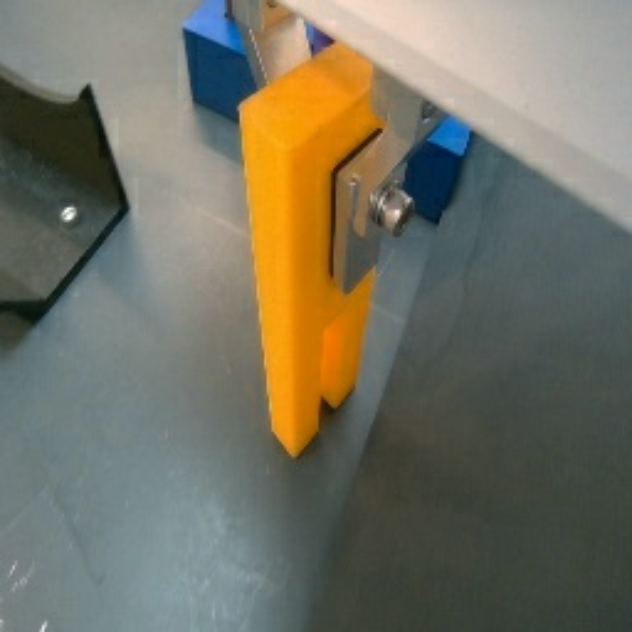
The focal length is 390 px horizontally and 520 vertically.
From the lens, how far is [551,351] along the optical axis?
0.165 meters

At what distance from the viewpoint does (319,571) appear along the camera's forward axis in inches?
7.57

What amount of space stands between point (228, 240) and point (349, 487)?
15.3 centimetres

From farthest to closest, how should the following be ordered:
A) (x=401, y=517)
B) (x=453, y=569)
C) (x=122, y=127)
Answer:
(x=122, y=127) → (x=401, y=517) → (x=453, y=569)

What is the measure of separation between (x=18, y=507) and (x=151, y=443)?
2.64 inches

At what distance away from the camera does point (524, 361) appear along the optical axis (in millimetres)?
172

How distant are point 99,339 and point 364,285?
0.168 metres

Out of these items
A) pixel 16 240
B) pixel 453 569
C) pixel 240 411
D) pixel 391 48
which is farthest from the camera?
pixel 16 240

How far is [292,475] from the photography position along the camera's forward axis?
211 millimetres

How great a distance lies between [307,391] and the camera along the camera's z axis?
7.49 inches

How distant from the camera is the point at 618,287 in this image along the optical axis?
16.0 cm

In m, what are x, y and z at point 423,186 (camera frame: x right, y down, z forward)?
(0.085, -0.072, 0.285)

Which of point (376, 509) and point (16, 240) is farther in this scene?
point (16, 240)

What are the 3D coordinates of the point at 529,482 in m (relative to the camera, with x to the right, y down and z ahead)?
(0.082, 0.047, 0.142)

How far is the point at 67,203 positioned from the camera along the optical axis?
0.900 ft

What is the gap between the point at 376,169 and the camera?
11.6cm

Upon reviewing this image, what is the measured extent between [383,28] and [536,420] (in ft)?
0.436

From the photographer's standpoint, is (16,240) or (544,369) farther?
(16,240)

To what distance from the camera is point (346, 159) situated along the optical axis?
122 millimetres

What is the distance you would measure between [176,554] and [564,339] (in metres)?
0.196

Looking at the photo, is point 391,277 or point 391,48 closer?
point 391,48

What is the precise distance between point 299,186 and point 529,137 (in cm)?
6.4

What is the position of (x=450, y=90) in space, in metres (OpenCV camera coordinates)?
(0.025, -0.030, 0.069)
